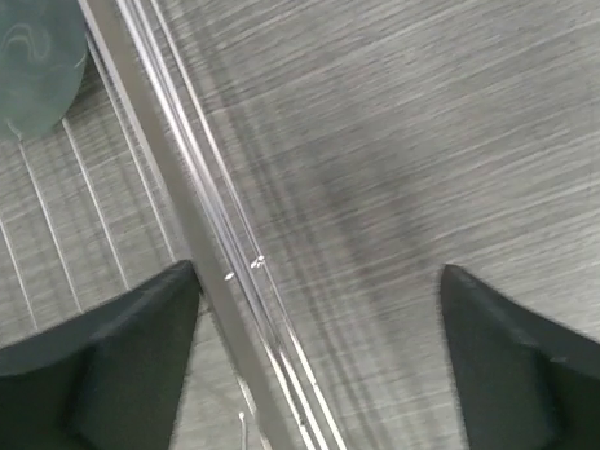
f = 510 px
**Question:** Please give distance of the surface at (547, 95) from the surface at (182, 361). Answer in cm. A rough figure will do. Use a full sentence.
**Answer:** The surface at (547, 95) and the surface at (182, 361) are 18 cm apart.

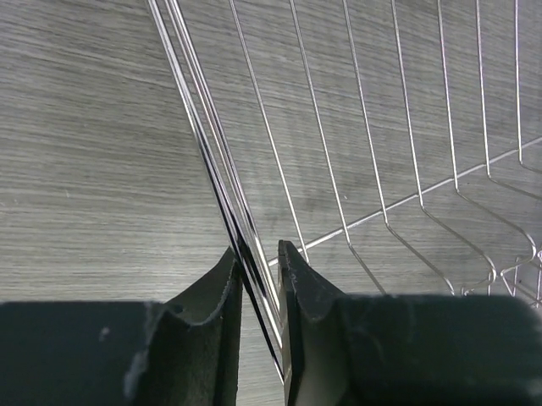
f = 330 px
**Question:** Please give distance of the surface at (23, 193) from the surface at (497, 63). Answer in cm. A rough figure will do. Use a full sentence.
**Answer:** The surface at (23, 193) and the surface at (497, 63) are 32 cm apart.

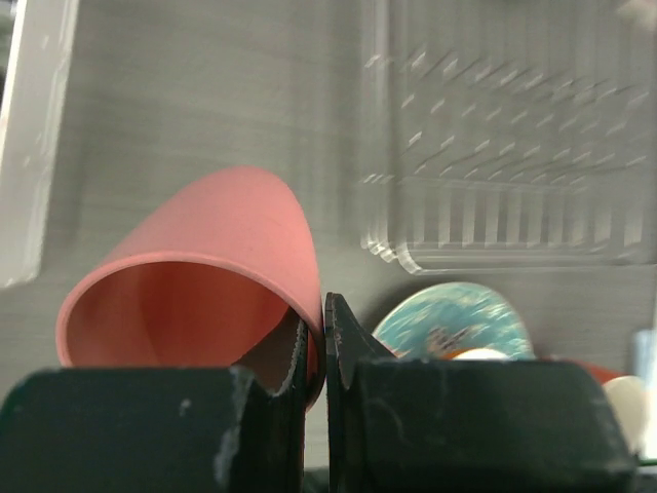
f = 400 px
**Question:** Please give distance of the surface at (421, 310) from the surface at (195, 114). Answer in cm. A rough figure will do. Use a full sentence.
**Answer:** The surface at (421, 310) and the surface at (195, 114) are 28 cm apart.

